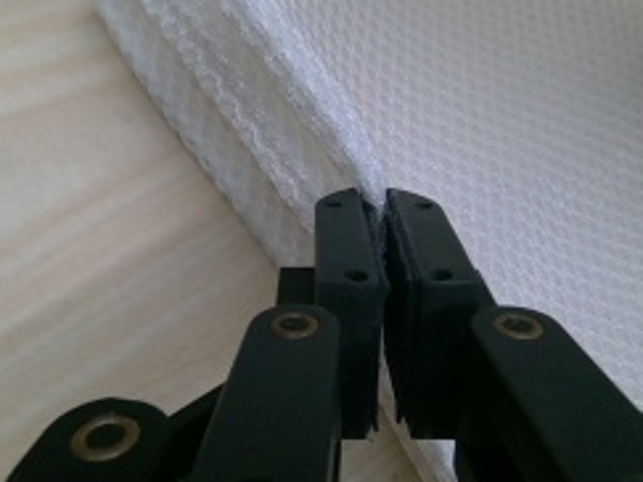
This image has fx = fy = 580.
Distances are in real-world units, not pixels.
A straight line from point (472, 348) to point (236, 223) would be 7.1cm long.
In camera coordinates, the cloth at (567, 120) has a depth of 17.1cm.
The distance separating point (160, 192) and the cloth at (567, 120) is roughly 12.0cm.
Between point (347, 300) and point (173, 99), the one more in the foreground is point (347, 300).
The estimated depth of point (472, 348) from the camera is 7.2cm.
